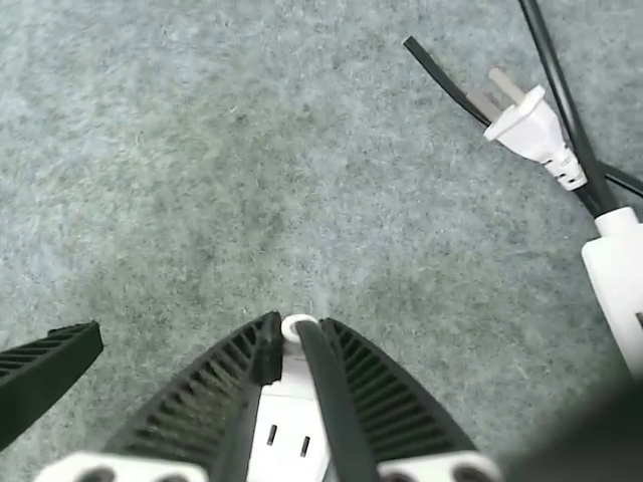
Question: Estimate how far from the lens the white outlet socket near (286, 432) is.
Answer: 6.2 in

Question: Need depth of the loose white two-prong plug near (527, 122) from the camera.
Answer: 6.3 in

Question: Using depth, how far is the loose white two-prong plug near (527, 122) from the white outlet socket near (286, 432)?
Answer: 5.4 in

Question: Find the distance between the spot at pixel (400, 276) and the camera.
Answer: 7.0 in

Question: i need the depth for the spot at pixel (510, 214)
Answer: 6.9 in

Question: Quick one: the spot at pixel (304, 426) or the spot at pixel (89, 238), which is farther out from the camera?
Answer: the spot at pixel (89, 238)

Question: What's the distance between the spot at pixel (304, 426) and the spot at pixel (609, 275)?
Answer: 4.5 in

